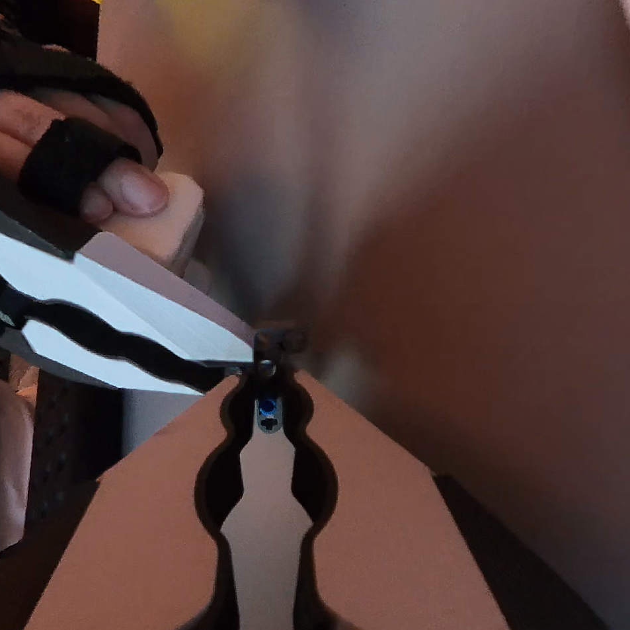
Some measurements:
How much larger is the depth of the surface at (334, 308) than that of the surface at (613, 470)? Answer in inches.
About 2.7in.
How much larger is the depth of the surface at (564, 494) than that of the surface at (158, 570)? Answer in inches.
About 1.2in.
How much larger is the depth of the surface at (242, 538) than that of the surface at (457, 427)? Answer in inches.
About 1.7in.
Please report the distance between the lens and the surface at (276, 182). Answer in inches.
About 8.4in.
